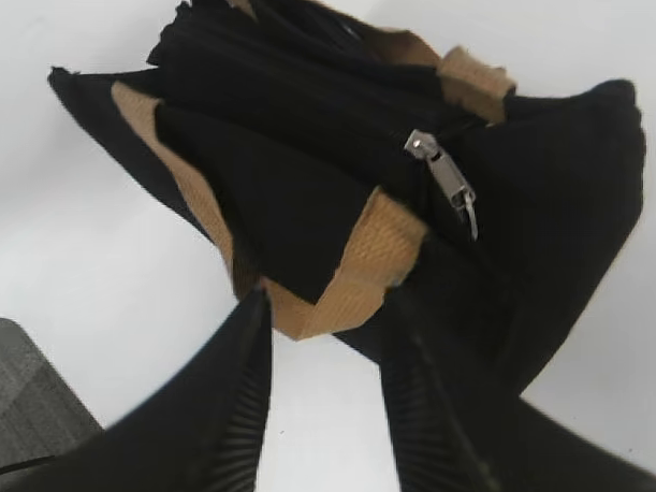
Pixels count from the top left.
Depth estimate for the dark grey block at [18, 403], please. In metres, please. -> Looks like 1.336 m.
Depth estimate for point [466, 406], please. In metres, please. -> Looks like 0.075 m.
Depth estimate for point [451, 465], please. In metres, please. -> Looks like 0.065 m.
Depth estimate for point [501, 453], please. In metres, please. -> Looks like 0.064 m.
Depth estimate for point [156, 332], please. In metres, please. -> Looks like 0.413 m.
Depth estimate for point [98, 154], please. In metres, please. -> Looks like 0.473 m.
